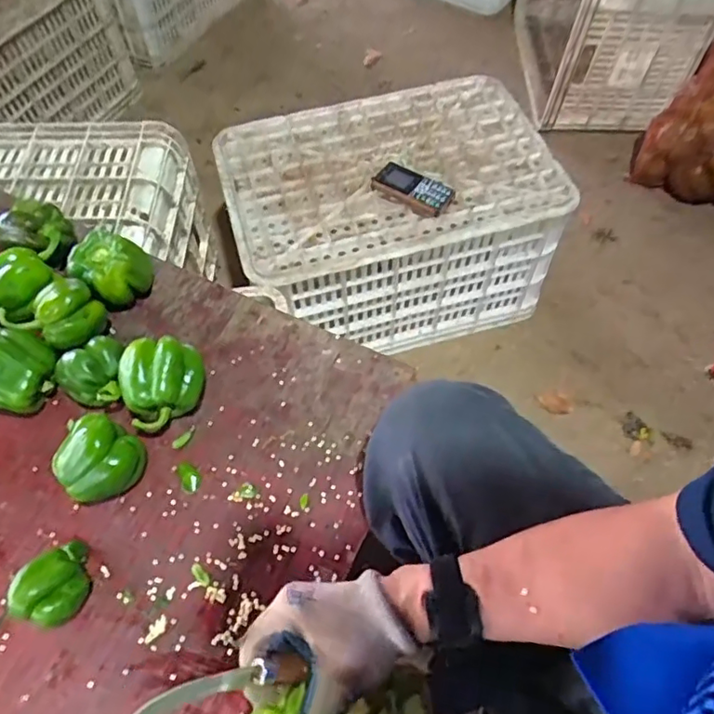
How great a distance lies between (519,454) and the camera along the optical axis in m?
0.451

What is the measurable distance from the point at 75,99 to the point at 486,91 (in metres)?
0.904

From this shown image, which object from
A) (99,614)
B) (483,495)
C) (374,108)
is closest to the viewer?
(483,495)

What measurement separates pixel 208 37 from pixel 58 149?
2.253ft

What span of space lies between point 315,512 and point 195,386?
17.6 centimetres

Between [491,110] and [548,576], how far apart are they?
77.3 centimetres

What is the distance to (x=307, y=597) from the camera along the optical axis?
39.2 centimetres

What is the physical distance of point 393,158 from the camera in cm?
88.6

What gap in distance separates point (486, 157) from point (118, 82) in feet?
3.219

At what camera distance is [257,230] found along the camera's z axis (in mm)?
812

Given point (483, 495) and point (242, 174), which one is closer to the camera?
point (483, 495)

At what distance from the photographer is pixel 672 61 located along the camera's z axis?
42.95 inches

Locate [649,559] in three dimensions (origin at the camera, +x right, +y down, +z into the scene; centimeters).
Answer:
(19.0, 13.2, 36.5)

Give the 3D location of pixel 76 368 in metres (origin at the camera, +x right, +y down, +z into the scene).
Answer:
(-0.278, 0.012, 0.556)

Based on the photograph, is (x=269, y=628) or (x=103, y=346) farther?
(x=103, y=346)

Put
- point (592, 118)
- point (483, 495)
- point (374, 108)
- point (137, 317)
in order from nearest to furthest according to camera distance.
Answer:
point (483, 495) → point (137, 317) → point (374, 108) → point (592, 118)

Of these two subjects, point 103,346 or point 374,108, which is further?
point 374,108

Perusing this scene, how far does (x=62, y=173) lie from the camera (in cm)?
79.6

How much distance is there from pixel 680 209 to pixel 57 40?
1.321 metres

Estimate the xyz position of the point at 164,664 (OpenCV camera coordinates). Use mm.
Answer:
(-166, 264, 481)

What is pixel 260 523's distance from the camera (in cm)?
54.4

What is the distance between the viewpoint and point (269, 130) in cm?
89.8

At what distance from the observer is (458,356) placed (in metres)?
0.999
